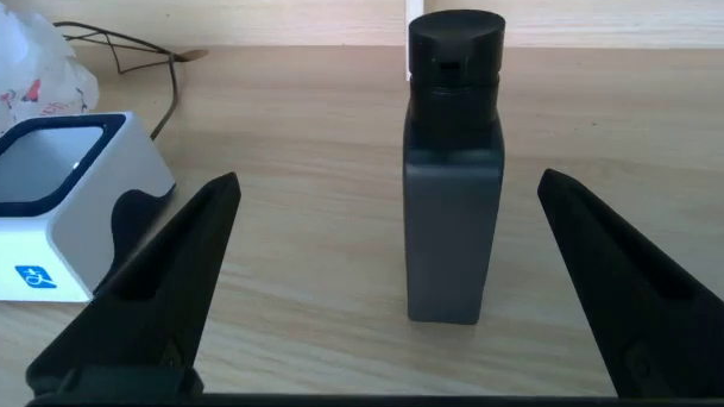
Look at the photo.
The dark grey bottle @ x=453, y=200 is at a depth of 5.4 inches.
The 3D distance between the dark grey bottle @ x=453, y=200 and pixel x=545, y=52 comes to 14.4 inches.
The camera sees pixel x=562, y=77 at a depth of 14.7 inches.
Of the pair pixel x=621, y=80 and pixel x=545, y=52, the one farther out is pixel x=545, y=52.
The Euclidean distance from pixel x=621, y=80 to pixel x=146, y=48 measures 24.0 inches.
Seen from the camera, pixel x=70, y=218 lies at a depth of 8.3 inches.
